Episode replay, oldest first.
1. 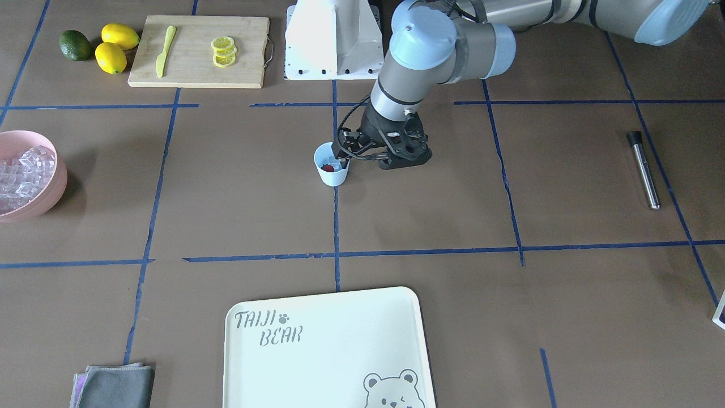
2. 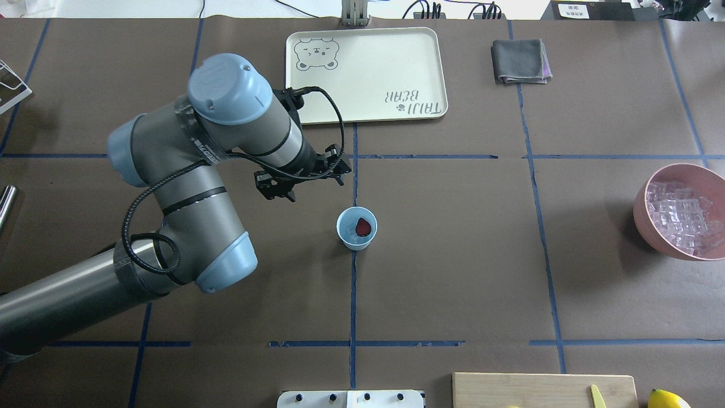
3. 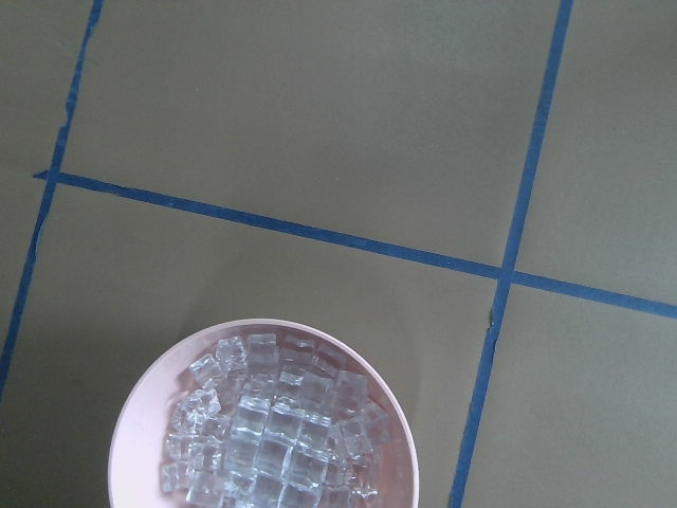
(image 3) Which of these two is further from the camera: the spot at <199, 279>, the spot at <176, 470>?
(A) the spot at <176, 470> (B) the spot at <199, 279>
B
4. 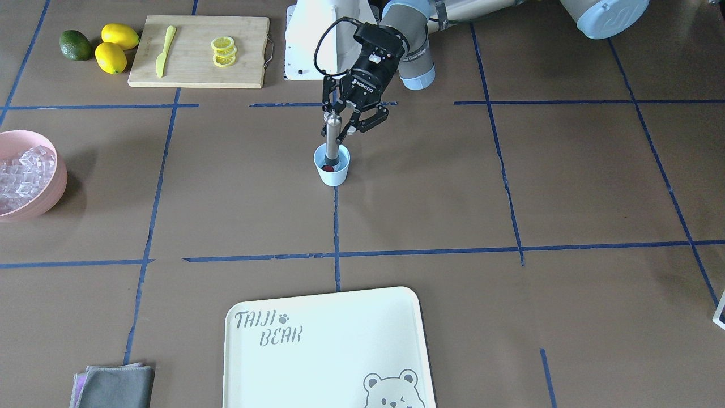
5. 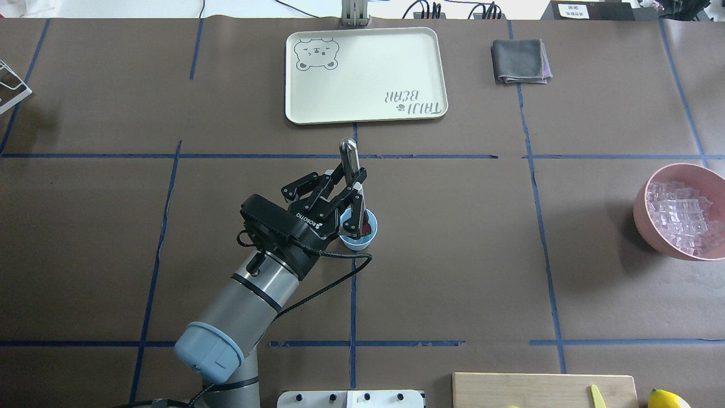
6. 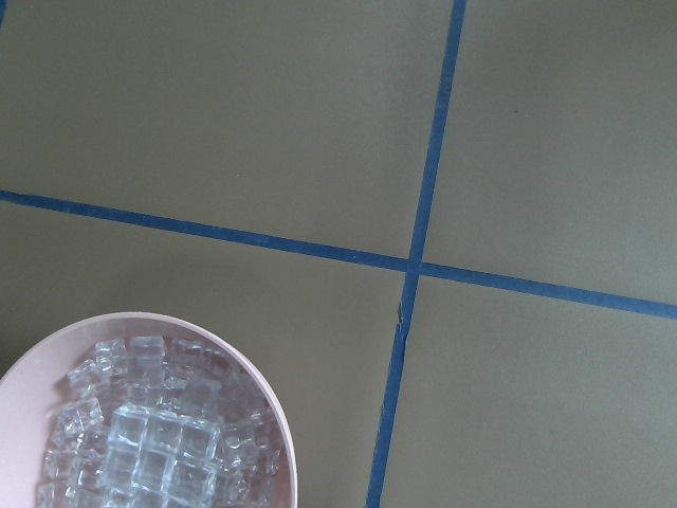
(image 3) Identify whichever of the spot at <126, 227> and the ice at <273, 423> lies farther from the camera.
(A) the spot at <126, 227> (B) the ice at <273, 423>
A
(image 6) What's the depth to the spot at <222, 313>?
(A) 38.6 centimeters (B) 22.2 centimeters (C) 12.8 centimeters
A
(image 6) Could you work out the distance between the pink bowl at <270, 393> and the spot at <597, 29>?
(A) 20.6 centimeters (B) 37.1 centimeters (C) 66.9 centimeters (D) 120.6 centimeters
B
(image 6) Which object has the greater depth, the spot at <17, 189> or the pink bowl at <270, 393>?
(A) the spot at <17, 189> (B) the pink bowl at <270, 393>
A
